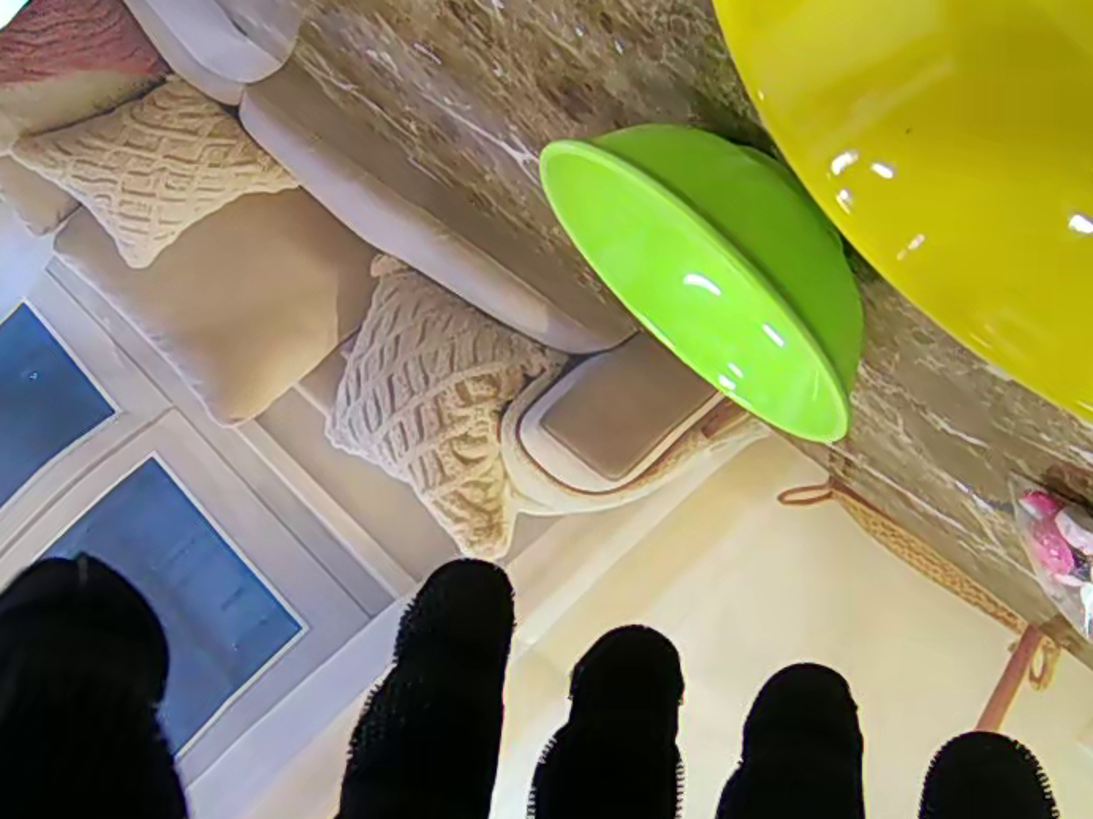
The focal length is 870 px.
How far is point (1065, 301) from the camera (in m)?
0.160
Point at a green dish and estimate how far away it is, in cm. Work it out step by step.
Position in the image: (698, 228)
Endpoints: (604, 136), (851, 383)
Size in the image = √((851 − 604)² + (383 − 136)²) = 349 px
Actual size ≈ 10.9 cm
Depth = focal length × actual size ÷ size in the image = 870 × 10.9 ÷ 349 = 27.2 cm
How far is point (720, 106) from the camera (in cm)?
28.4
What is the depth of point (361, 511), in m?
0.637
